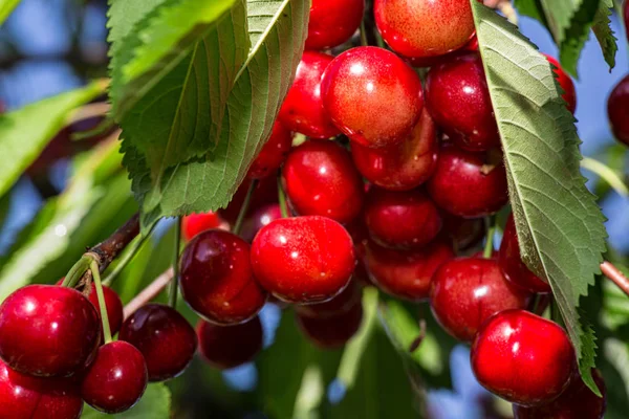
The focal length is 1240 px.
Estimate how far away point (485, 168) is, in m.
0.30
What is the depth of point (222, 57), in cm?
25.7
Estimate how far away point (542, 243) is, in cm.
26.5
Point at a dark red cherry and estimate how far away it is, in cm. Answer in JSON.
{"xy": [523, 357], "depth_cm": 27.7}
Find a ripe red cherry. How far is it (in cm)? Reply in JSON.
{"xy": [303, 259], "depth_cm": 28.6}
